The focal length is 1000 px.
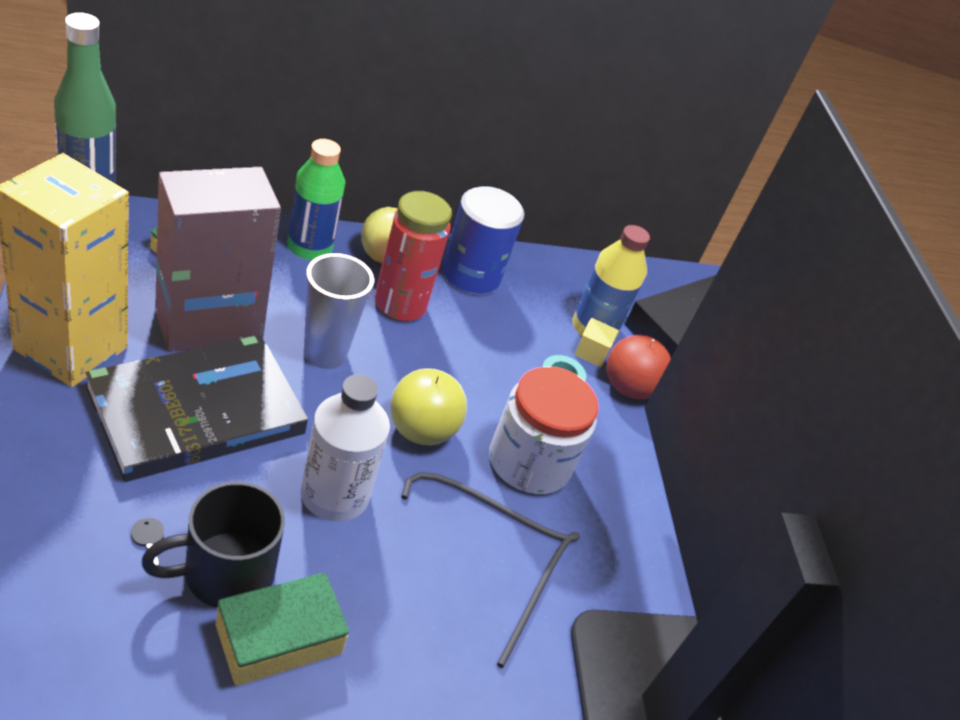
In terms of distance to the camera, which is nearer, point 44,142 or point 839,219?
point 839,219

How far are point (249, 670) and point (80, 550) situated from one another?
187 mm

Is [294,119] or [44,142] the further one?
[44,142]

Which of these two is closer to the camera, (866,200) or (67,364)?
(866,200)

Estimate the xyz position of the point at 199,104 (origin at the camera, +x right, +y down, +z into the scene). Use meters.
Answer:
(-0.407, -0.370, 1.452)

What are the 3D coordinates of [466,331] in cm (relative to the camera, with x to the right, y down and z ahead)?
(-1.6, -3.3, 115.2)

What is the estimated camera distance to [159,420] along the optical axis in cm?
92.9

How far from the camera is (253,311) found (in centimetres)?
102.6

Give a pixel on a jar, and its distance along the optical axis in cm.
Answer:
(413,255), 106.3 cm

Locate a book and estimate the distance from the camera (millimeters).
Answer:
(193, 406), 950 millimeters

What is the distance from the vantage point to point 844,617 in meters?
0.643

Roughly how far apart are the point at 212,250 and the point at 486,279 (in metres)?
0.351

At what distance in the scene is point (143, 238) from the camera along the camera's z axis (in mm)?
1128

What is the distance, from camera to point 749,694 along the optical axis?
745mm

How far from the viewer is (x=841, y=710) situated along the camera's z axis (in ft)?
2.083

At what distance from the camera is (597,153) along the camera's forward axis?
63.02 inches

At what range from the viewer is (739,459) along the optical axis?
803 millimetres

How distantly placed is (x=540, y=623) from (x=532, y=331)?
38.7 centimetres

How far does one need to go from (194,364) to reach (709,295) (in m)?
0.499
